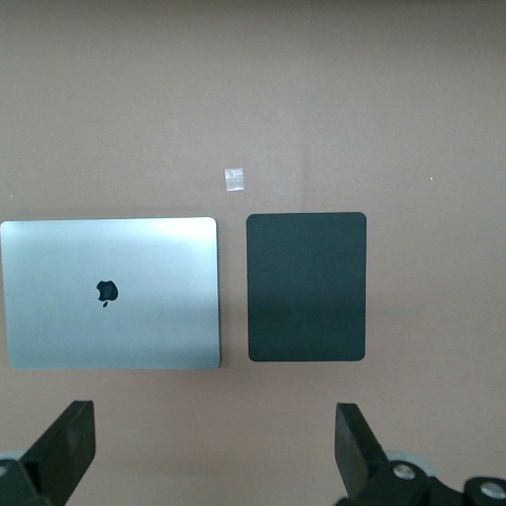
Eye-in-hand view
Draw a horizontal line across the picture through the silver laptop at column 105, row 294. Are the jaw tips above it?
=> No.
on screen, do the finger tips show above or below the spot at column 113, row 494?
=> In the picture, the finger tips are above the spot at column 113, row 494.
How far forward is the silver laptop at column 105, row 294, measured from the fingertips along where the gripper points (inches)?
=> 15.8 inches or so.
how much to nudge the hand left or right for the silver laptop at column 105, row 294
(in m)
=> That's 0.179 metres to the left.
